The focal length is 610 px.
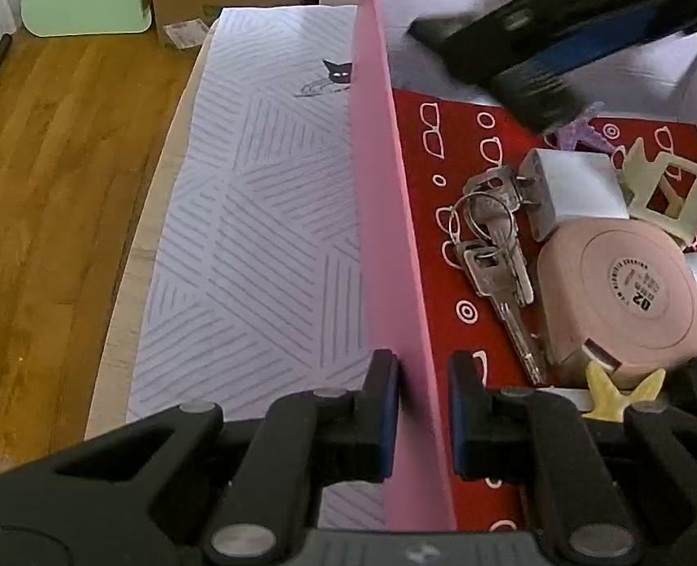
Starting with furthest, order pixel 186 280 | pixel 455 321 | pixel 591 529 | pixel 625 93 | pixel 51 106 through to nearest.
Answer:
pixel 51 106
pixel 625 93
pixel 186 280
pixel 455 321
pixel 591 529

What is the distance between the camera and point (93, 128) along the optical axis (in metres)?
1.233

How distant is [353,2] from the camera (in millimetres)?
1049

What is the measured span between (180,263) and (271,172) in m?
0.067

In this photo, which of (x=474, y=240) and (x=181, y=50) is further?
(x=181, y=50)

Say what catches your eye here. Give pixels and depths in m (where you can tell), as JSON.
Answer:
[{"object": "round pink case", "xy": [623, 289], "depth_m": 0.239}, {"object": "white adapter", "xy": [574, 191], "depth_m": 0.271}, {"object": "pink box", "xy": [398, 208]}]

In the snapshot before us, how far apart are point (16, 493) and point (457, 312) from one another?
0.197 meters

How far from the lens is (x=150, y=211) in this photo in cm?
30.5

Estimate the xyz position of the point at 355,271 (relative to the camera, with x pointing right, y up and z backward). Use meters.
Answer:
(0.003, 0.005, -0.282)

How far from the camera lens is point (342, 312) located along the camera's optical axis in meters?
0.270

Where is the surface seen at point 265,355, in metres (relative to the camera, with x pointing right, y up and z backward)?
(-0.035, -0.031, -0.260)

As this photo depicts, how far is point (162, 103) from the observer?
1.269 metres

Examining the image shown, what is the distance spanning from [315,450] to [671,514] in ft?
0.169

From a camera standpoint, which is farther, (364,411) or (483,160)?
(483,160)

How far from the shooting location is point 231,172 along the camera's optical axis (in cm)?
31.0

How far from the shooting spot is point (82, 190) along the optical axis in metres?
1.152

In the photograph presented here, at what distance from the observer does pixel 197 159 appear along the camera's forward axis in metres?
0.315

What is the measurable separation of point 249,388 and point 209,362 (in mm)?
21
